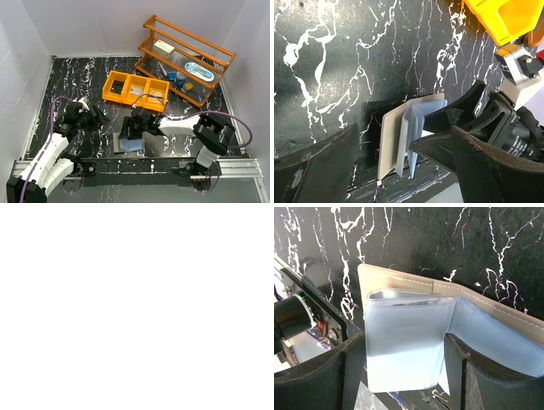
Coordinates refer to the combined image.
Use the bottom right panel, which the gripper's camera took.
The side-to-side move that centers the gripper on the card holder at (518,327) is 7 cm right.
